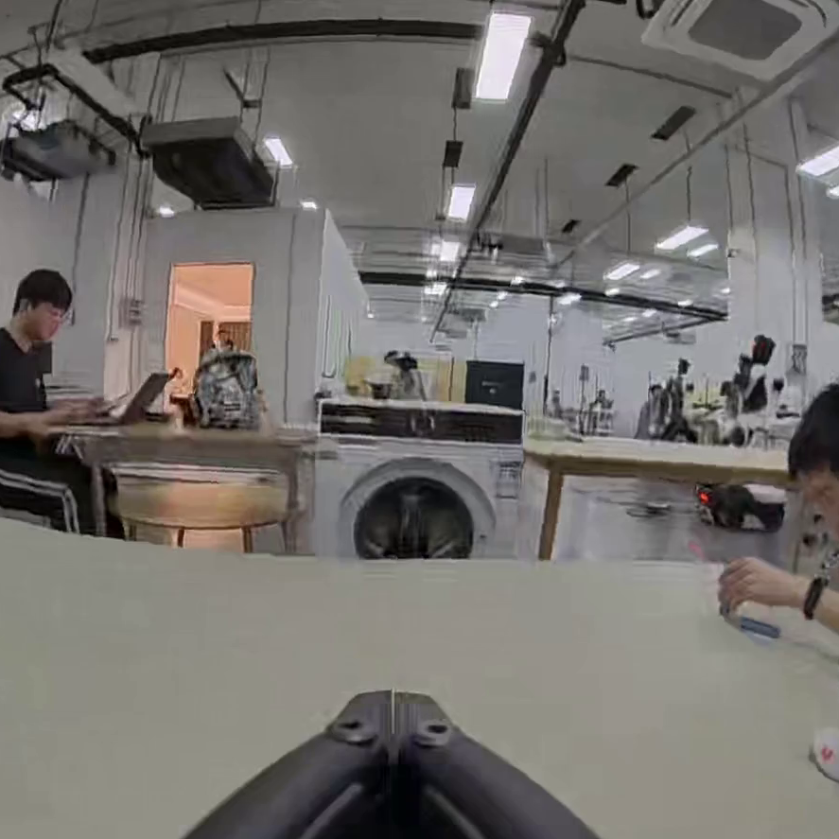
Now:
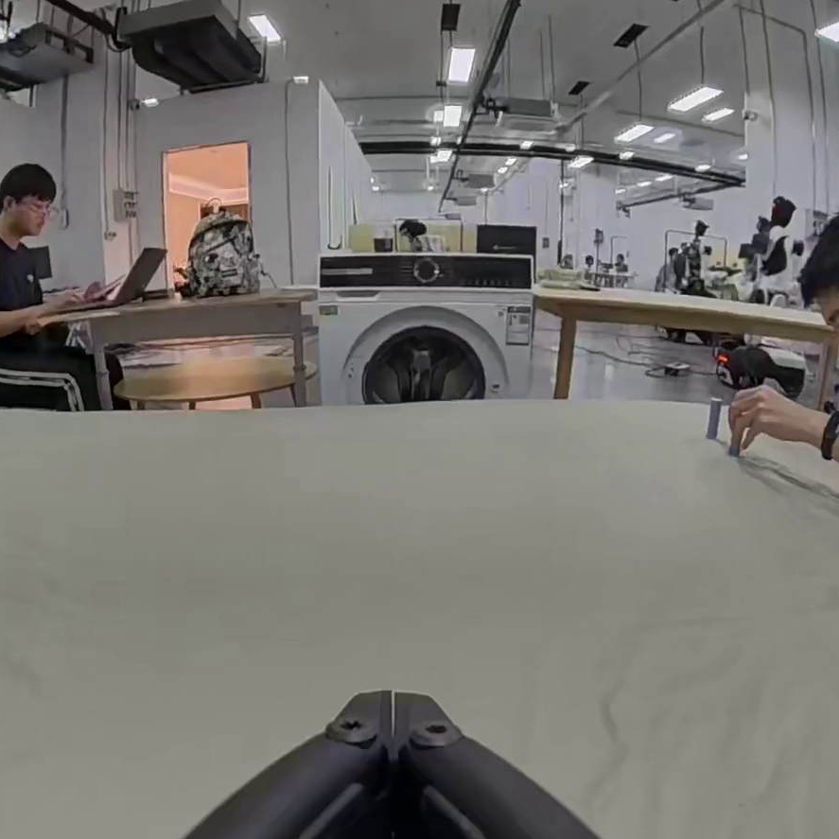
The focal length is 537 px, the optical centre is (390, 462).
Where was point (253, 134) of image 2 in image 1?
[259, 257]
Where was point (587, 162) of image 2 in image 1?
[575, 298]
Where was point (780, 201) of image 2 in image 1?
[761, 340]
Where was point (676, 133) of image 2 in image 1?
[662, 269]
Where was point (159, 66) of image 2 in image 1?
[176, 178]
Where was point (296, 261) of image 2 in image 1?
[291, 386]
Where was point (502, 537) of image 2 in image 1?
[496, 708]
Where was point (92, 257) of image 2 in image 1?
[93, 360]
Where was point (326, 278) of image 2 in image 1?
[327, 424]
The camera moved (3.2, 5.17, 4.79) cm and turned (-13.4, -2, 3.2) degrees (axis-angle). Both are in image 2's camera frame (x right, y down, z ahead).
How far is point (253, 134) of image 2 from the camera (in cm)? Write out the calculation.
Same point in image 1: (259, 257)
Lens distortion: too large to triangulate
Estimated depth ≈ 545.1 cm
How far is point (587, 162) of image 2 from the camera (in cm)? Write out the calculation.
Same point in image 1: (575, 298)
Lens distortion: too large to triangulate
Estimated depth ≈ 696.1 cm
